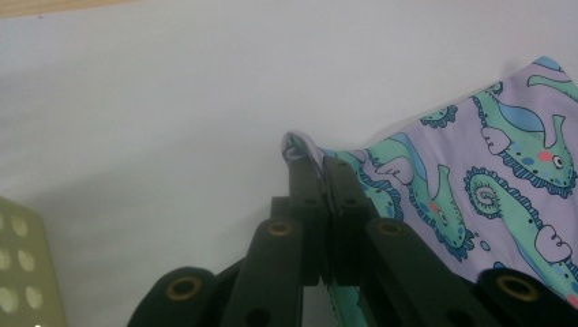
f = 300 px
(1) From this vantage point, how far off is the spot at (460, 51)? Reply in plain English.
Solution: The distance from the camera to the spot at (460, 51) is 24.7 centimeters.
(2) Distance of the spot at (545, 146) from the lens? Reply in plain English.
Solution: The depth of the spot at (545, 146) is 20.6 centimeters.
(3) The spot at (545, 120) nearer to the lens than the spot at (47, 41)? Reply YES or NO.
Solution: NO
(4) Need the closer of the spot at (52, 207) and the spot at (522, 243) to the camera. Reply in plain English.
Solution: Of the spot at (52, 207) and the spot at (522, 243), the camera is closer to the spot at (52, 207).
